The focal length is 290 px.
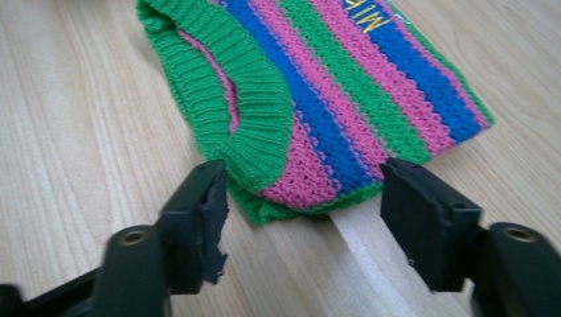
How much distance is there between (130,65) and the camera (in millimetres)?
149

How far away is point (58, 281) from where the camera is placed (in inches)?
4.14

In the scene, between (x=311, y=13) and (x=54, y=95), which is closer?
(x=54, y=95)

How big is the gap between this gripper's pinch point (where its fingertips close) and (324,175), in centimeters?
1.7

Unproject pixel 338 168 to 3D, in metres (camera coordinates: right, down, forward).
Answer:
(0.025, 0.004, 0.126)

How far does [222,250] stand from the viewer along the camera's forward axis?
11.5cm

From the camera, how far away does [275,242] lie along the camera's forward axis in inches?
4.69

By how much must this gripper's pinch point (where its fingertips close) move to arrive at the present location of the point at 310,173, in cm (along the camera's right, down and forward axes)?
(0.4, 0.0, 1.1)

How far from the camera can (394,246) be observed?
0.125m

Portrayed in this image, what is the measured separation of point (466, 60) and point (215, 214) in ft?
0.635

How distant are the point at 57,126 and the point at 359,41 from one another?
15.6 cm

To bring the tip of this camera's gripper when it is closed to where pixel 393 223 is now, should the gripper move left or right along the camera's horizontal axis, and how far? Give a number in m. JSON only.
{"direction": "right", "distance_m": 0.026}

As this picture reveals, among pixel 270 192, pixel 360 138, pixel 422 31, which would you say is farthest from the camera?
pixel 422 31

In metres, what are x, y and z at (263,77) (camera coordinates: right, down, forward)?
(-0.008, -0.039, 0.140)

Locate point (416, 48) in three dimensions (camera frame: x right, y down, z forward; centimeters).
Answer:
(7.4, -6.0, 15.6)

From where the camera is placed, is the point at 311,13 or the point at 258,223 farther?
the point at 311,13

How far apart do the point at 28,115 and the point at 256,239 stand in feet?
0.388

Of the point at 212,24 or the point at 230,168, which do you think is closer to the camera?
the point at 230,168

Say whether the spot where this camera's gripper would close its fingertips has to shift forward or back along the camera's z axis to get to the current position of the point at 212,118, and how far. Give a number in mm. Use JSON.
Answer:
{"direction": "forward", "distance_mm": 23}

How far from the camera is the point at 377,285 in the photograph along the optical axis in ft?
0.384

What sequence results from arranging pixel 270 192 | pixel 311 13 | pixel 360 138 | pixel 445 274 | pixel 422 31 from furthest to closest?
pixel 422 31
pixel 311 13
pixel 360 138
pixel 270 192
pixel 445 274

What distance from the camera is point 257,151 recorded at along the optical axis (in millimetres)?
109

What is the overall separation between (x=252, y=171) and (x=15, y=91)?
0.408 feet

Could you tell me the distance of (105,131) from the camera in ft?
0.433

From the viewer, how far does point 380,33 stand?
16.0cm

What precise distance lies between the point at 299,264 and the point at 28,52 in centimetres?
16.8

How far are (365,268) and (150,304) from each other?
0.311 feet
